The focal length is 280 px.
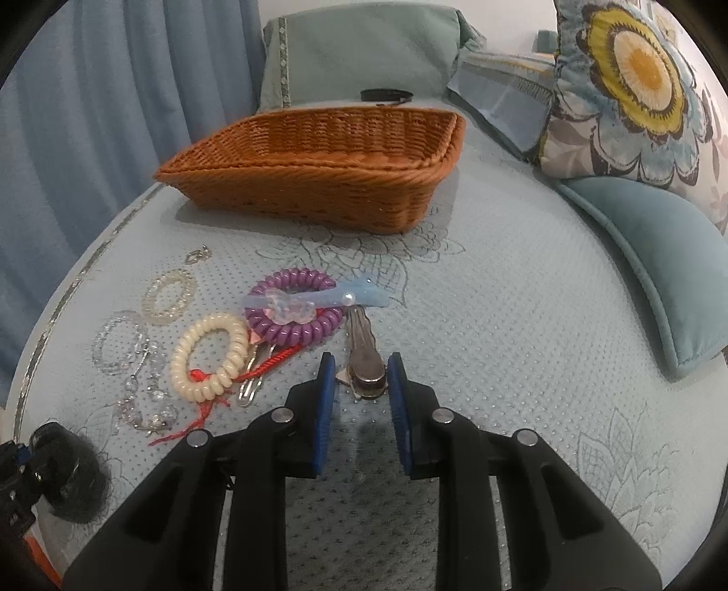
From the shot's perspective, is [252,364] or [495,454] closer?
[495,454]

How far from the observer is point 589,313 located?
15.2cm

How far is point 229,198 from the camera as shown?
0.216 m

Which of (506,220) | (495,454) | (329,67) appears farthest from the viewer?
(329,67)

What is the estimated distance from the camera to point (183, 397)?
12.3 cm

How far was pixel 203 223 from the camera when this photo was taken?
0.242 m

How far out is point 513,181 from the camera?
284 millimetres

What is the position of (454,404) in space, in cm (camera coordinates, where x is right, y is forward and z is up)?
(4.3, 11.8, -5.0)

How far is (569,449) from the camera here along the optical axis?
0.312 feet

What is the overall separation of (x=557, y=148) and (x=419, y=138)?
0.180 metres

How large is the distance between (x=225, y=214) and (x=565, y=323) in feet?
0.992

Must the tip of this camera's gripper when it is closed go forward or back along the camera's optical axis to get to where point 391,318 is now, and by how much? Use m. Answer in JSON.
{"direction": "forward", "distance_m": 0.024}

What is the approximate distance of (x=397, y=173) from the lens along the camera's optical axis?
5.34 inches

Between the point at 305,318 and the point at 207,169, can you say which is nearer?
the point at 305,318

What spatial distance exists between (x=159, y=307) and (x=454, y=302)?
0.676ft

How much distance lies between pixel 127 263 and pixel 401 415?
0.302 metres

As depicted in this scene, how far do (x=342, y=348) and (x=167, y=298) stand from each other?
0.478 feet

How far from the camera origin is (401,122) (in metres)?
0.264

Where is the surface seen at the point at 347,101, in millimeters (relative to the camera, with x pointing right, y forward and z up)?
(-50, 805, 672)

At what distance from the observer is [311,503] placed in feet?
0.299

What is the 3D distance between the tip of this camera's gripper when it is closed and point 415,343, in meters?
0.031

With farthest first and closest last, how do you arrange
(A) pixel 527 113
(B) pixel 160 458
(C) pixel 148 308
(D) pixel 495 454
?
(A) pixel 527 113 → (C) pixel 148 308 → (B) pixel 160 458 → (D) pixel 495 454

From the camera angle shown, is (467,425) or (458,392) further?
(458,392)

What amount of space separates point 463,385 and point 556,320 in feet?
0.275

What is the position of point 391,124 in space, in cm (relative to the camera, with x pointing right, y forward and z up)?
(3.3, 26.8, 18.8)

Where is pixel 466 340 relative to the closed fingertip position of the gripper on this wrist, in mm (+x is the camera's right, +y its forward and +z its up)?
(54, 11, 12)

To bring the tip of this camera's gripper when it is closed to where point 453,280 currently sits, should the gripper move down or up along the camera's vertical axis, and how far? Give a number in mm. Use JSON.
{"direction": "up", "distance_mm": 46}
